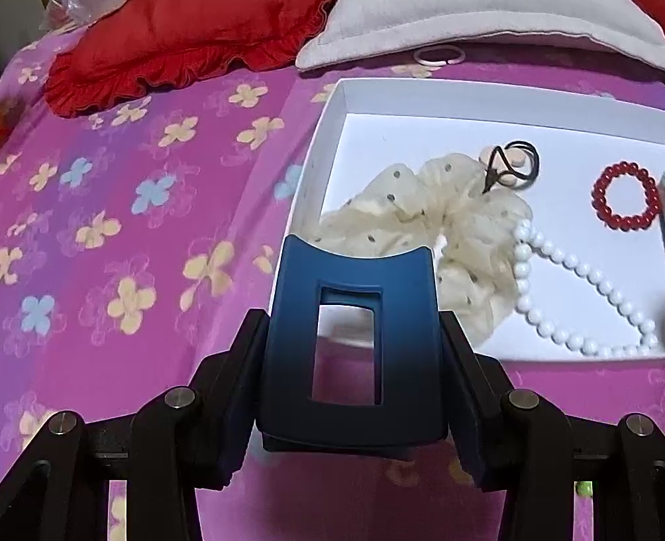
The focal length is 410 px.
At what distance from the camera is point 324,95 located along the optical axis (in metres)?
0.319

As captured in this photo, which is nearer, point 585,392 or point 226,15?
point 585,392

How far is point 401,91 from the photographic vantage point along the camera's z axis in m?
0.290

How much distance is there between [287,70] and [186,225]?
198mm

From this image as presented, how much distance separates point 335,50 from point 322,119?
118 millimetres

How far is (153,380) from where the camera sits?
21.0 centimetres

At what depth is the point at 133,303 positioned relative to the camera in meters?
0.239

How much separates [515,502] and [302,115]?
31.0cm

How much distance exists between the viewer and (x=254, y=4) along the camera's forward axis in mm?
351

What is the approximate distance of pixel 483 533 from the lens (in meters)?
0.151

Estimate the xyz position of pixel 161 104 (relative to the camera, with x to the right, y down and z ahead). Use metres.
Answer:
(-0.175, -0.162, 0.361)

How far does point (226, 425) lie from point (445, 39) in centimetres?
35.8

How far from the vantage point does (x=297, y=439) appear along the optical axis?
94mm

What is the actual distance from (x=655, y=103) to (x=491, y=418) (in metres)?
0.415

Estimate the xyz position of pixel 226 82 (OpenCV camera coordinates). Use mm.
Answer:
(-107, -184, 366)

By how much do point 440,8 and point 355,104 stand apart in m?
0.131

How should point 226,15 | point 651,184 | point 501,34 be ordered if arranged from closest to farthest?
point 651,184 < point 501,34 < point 226,15

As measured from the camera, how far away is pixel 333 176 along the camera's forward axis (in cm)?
27.7

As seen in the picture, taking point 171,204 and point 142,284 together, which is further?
point 171,204

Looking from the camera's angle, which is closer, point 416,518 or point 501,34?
point 416,518

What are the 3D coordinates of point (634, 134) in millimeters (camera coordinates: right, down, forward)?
(257, -108, 264)

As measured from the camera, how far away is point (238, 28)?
0.358 metres

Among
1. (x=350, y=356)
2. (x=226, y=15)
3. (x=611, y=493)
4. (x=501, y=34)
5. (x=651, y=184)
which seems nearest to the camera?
(x=611, y=493)
